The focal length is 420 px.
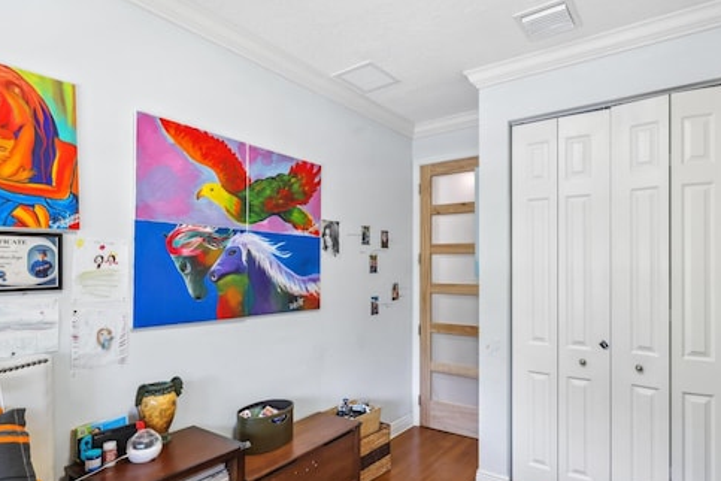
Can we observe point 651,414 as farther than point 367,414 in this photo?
No

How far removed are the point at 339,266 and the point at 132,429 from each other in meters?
1.65

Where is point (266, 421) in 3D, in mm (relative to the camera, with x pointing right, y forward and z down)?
(-487, 2223, 965)

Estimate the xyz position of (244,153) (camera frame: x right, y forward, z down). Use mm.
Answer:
(-654, 2552, -493)

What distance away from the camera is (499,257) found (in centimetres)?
267

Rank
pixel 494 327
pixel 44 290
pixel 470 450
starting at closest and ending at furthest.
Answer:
1. pixel 44 290
2. pixel 494 327
3. pixel 470 450

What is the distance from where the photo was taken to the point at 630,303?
217cm

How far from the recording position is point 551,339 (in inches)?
95.8

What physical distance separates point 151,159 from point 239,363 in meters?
1.17

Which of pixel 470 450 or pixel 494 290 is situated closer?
pixel 494 290

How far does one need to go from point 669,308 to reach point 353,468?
204 centimetres

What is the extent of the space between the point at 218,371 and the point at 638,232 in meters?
2.44

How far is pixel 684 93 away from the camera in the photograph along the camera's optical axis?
210 centimetres

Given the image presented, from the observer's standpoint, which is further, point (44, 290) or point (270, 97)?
point (270, 97)

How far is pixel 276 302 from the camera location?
2.68 meters

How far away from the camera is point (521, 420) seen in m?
2.52

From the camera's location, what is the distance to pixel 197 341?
2.28 metres

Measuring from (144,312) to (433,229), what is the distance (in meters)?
2.46

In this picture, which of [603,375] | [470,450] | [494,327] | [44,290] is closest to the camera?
[44,290]

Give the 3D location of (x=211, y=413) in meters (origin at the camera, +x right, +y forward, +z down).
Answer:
(-0.79, 2.30, 0.94)

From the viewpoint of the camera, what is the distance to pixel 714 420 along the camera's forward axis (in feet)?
6.19

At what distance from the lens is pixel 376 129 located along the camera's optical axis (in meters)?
3.57

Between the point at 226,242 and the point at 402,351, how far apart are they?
1.95m
